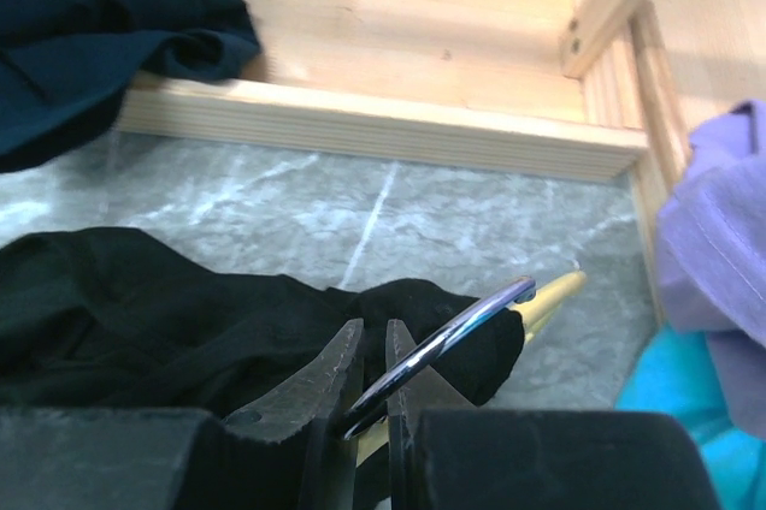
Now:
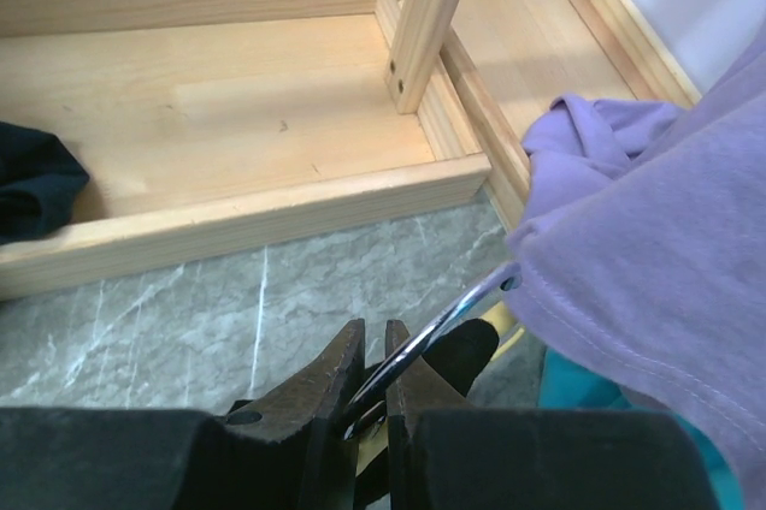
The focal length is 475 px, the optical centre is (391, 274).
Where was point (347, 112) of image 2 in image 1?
[512, 59]
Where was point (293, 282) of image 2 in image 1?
[411, 201]
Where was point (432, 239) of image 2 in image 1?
[558, 207]
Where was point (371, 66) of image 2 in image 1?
[549, 22]
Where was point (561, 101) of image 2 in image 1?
[747, 106]
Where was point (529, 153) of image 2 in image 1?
[693, 146]
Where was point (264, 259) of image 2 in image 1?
[390, 172]
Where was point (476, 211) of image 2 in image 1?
[612, 193]
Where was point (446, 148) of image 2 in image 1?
[603, 118]
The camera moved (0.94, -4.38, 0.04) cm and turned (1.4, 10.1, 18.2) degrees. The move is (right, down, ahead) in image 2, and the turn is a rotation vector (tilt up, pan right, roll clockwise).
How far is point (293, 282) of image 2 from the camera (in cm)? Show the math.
Match in image 1: (411, 201)
Lens distortion: small
Corrected for the turn = (411, 201) rotated by (-1.4, -10.1, -18.2) degrees = (306, 223)
Shift in y = 223 - 282 = -59 px
Pixels from centre = 223 - 274 = -51 px
Depth = (focal length * move down - pixels from centre * move ahead) / shift = (475 * (-4.38) - (-51) * 0.04) / (-59) = (-2080.5 - (-2.04)) / (-59) = -2078.46 / (-59) = 35.2 cm
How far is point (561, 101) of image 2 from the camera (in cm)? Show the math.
Match in image 1: (747, 106)
Lens distortion: small
Corrected for the turn = (747, 106) rotated by (-1.4, -10.1, -18.2) degrees = (570, 54)
Shift in y = 54 - 101 = -47 px
Pixels from centre = 54 - 274 = -220 px
Depth = (focal length * move down - pixels from centre * move ahead) / shift = (475 * (-4.38) - (-220) * 0.04) / (-47) = (-2080.5 - (-8.8)) / (-47) = -2071.7 / (-47) = 44.1 cm
